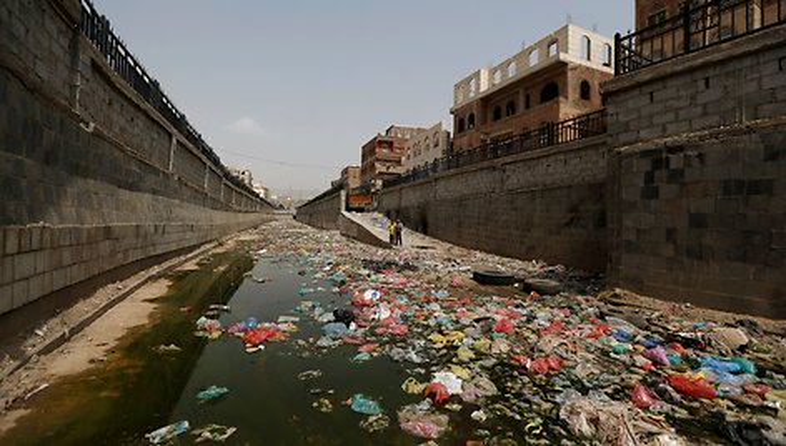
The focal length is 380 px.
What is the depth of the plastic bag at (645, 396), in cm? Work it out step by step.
Edges: (633, 385), (655, 405)
Physical span ≈ 27.7 cm
Span in pixels = √((655 - 633)² + (405 - 385)²) = 30 px
Distance = focal length · physical span / span in pixels = 380 · 27.7 / 30 = 350.9 cm
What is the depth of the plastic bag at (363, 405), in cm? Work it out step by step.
Edges: (349, 399), (381, 411)
Physical span ≈ 30.8 cm
Span in pixels = √((381 - 349)² + (411 - 399)²) = 34 px
Distance = focal length · physical span / span in pixels = 380 · 30.8 / 34 = 344.2 cm
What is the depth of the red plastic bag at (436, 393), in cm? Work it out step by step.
Edges: (425, 393), (450, 394)
Physical span ≈ 24.2 cm
Span in pixels = √((450 - 425)² + (394 - 393)²) = 25 px
Distance = focal length · physical span / span in pixels = 380 · 24.2 / 25 = 367.8 cm
